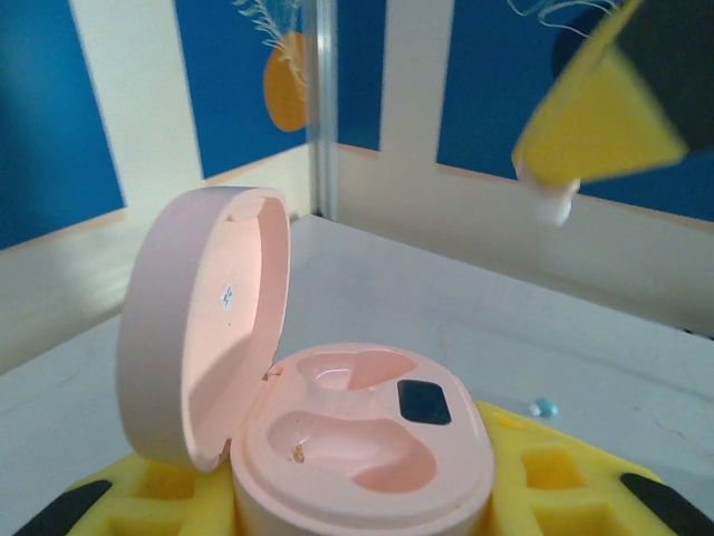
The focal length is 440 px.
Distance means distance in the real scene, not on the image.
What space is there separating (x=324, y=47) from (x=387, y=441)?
0.80 meters

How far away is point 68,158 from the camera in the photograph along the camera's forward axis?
495 millimetres

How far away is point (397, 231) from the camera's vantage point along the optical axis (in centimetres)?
85.8

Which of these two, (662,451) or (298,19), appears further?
(298,19)

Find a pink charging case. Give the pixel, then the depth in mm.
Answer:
[363,447], 69 mm

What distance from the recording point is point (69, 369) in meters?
0.49

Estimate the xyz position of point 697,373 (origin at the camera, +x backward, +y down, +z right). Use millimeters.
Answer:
(-503, 125, 394)

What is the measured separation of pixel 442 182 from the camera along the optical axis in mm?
761

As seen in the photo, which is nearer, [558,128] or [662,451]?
[558,128]

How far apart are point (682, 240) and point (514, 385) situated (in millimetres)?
338

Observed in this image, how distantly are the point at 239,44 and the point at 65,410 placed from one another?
20.86 inches

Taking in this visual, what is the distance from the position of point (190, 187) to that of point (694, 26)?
2.074 ft

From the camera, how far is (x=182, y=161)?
621mm

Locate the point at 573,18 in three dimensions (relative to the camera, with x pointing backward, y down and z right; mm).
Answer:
(-562, -320, 279)

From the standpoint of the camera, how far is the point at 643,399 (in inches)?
18.44

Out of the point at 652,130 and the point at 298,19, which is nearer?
the point at 652,130

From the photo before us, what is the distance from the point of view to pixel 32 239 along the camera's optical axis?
1.600 ft

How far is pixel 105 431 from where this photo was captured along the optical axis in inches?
16.56
